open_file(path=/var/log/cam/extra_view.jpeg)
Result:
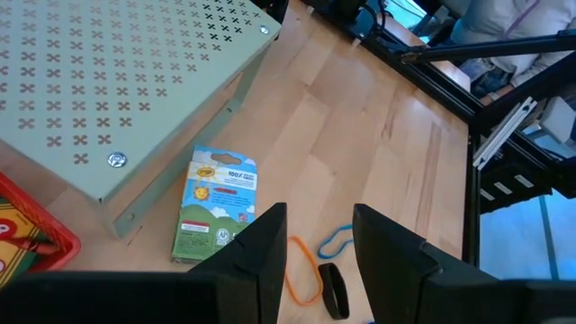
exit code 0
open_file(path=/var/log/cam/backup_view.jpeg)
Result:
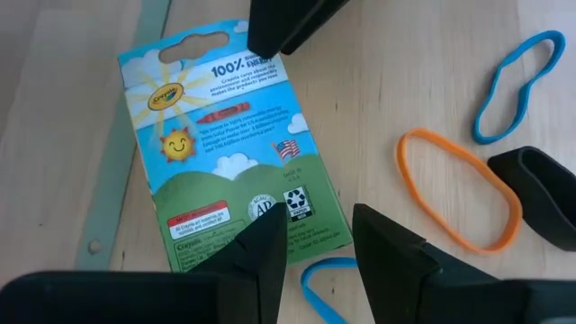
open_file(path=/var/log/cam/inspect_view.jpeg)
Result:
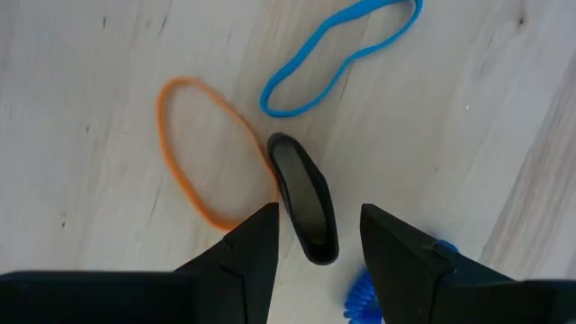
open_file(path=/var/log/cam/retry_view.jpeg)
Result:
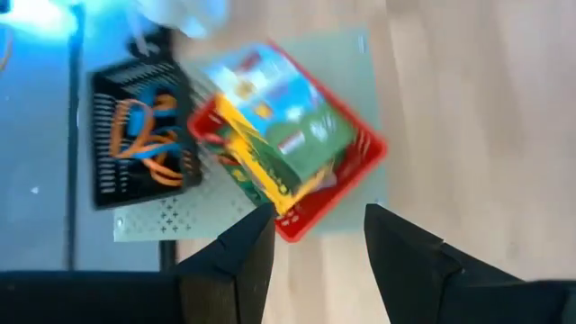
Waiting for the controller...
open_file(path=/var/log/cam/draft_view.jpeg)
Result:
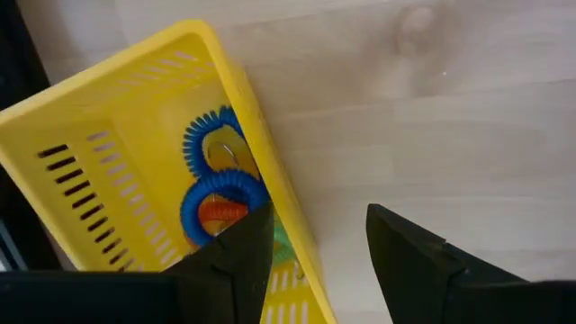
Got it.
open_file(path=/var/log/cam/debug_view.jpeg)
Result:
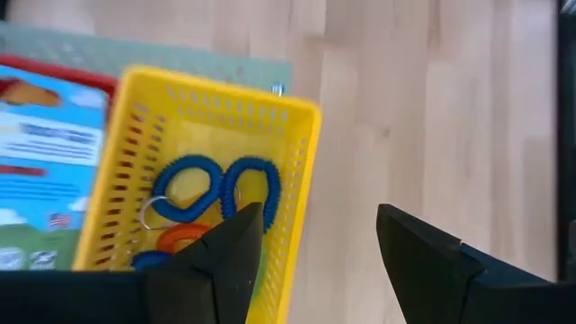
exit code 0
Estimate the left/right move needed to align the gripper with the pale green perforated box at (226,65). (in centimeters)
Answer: 9.1cm left to line up with the pale green perforated box at (226,65).
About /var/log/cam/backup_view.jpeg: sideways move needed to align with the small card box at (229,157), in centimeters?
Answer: 3.6cm left to line up with the small card box at (229,157).
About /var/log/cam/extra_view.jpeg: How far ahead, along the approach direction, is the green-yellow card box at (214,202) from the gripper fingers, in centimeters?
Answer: The green-yellow card box at (214,202) is 15.8cm ahead.
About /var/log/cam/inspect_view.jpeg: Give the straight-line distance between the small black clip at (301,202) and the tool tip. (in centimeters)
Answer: 2.3cm in a straight line.
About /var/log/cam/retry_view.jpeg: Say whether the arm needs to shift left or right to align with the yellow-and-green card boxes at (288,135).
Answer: From what I can see, left.
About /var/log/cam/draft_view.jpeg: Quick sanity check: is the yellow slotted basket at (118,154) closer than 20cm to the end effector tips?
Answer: yes
